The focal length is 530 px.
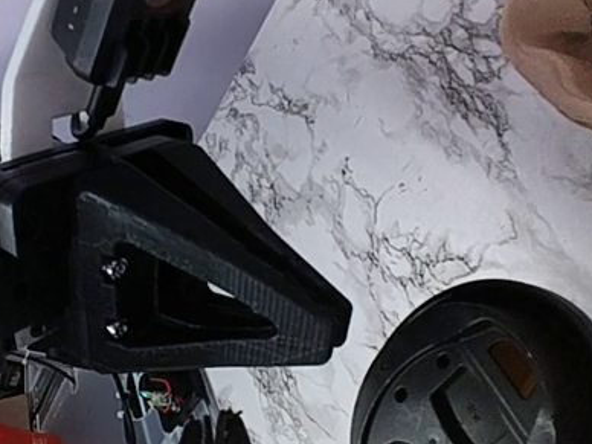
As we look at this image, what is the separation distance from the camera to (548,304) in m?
0.128

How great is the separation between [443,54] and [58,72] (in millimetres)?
267

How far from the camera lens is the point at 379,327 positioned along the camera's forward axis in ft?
1.058

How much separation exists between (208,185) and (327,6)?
0.365 m

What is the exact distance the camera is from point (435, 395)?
141 millimetres

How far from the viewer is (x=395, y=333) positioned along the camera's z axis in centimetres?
15.8

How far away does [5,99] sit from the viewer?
13.8 centimetres

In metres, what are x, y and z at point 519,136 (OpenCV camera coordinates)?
(0.126, -0.045, 0.276)

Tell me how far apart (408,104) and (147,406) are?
0.393 meters

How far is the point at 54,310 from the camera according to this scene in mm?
150

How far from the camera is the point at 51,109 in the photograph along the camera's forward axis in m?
0.146

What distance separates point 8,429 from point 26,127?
0.714m

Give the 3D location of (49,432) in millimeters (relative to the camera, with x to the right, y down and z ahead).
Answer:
(-392, 359, 759)

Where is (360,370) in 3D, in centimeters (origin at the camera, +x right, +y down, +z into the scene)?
(4.2, 9.2, 32.1)

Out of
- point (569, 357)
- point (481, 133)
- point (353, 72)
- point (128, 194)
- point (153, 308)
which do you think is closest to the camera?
point (569, 357)

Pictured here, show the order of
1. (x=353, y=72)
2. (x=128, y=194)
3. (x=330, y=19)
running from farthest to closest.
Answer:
(x=330, y=19) > (x=353, y=72) > (x=128, y=194)

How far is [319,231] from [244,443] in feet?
1.016

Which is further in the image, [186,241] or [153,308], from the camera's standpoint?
[153,308]

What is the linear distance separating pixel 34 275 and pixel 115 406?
1.683 feet

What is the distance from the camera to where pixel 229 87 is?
57.8 cm

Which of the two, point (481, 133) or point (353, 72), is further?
point (353, 72)

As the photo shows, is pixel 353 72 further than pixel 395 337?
Yes

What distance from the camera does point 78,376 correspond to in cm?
71.0
